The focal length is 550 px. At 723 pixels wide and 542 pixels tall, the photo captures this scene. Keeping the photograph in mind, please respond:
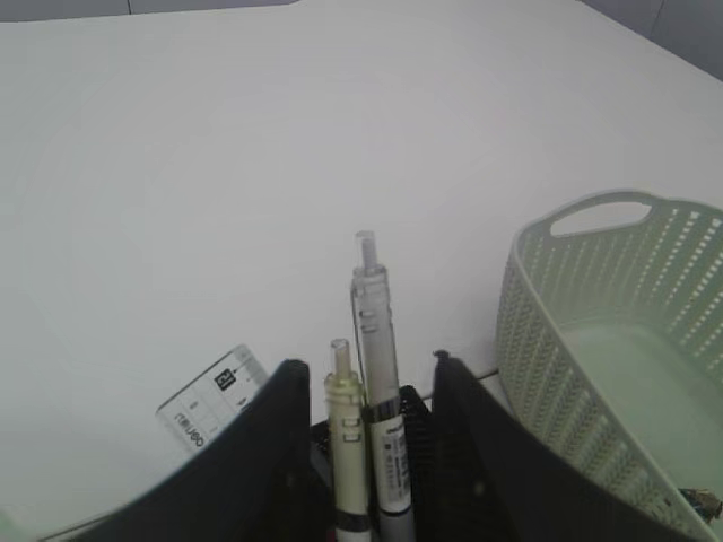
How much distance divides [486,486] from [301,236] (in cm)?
33.3

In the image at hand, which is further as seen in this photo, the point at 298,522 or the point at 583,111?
the point at 583,111

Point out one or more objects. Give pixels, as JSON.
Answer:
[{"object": "clear ruler", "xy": [212, 398]}]

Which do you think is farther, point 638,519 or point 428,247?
point 428,247

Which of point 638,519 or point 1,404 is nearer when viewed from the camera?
point 638,519

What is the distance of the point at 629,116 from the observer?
1.906ft

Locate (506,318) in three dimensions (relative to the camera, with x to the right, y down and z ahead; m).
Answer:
(0.075, 0.034, 0.288)

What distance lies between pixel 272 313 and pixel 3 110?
1.089 feet

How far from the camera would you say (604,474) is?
8.87 inches

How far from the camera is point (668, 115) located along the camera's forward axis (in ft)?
1.938

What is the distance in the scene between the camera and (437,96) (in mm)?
577

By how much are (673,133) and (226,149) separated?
43.8 centimetres

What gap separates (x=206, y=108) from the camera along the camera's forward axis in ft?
1.699

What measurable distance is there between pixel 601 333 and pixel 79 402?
30.8cm

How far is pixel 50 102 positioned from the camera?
0.502 m

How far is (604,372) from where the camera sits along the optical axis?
337mm

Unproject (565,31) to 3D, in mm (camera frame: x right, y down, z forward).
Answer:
(269, -294, 744)

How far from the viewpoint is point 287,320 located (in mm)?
344
